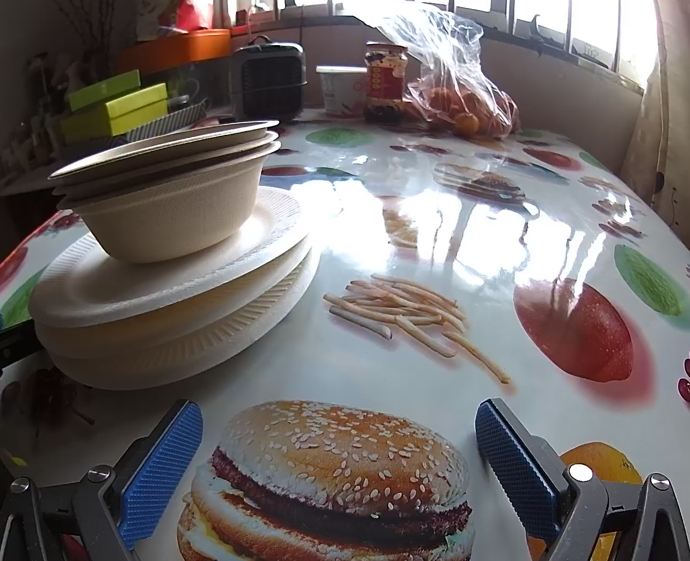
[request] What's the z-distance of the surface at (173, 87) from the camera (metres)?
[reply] 0.598 m.
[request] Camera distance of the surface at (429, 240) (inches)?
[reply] 8.2 in.
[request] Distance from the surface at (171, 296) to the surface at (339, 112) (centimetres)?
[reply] 51.6 cm.
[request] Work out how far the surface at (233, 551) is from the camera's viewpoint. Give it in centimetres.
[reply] 7.1 cm.
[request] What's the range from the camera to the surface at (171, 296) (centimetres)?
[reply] 10.2 cm.
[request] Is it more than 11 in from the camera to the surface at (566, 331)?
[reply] No.
